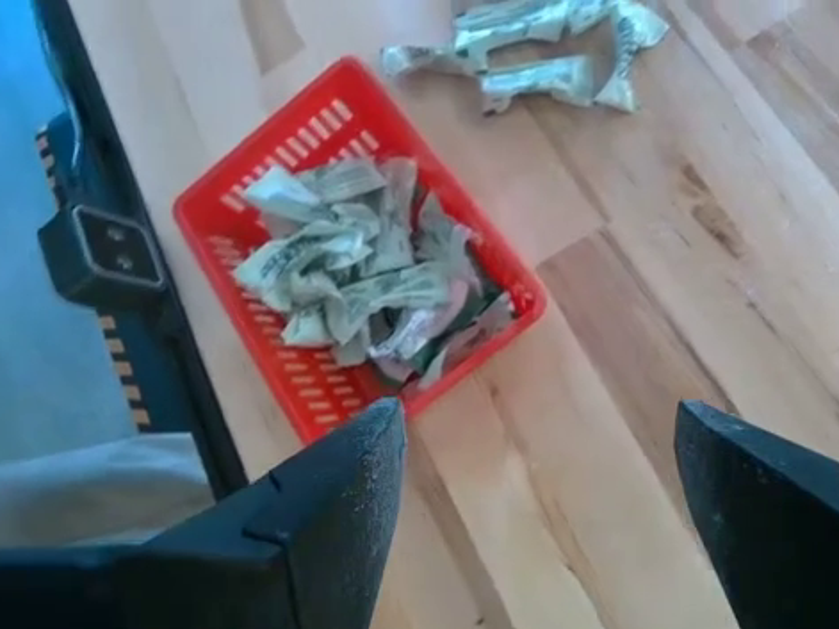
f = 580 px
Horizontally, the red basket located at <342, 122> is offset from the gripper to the left.
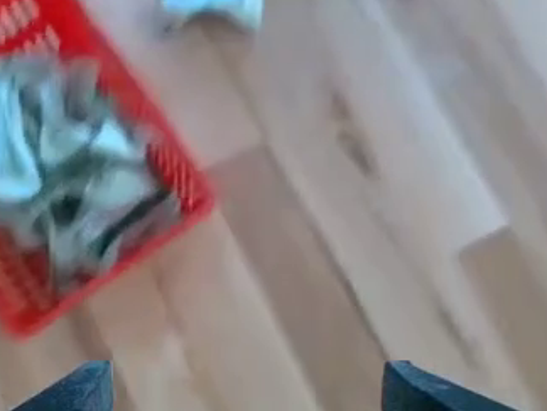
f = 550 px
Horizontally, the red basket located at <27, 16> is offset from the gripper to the left.
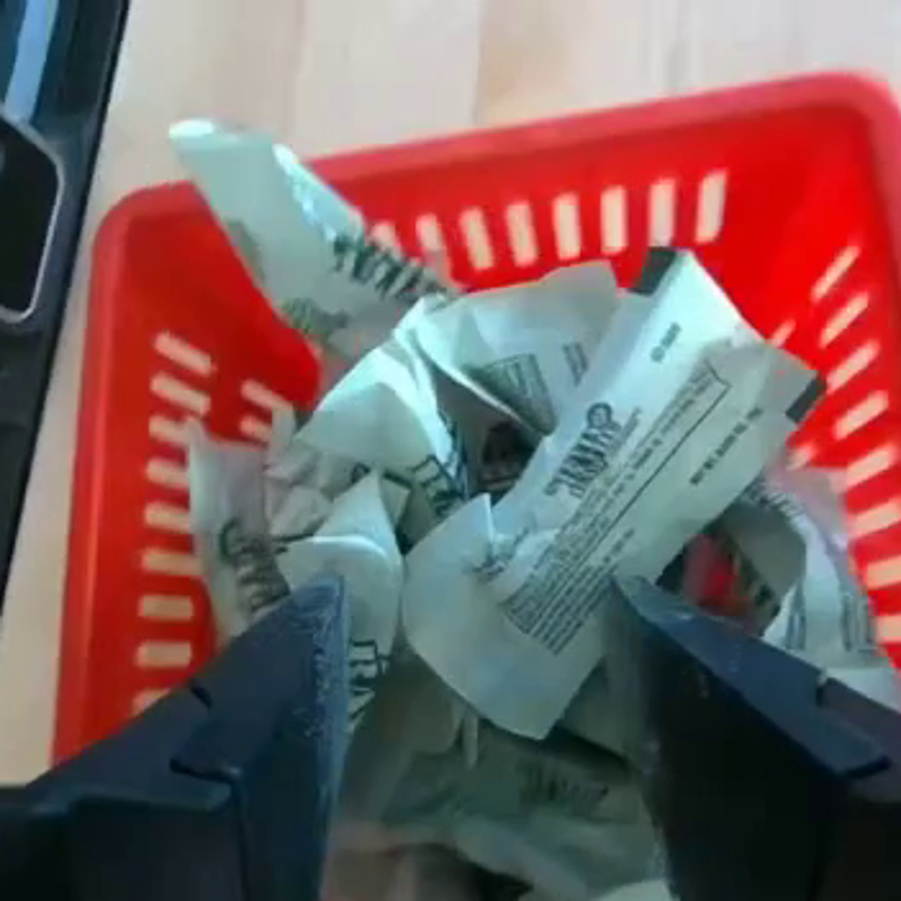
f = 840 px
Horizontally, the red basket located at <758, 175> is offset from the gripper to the right.
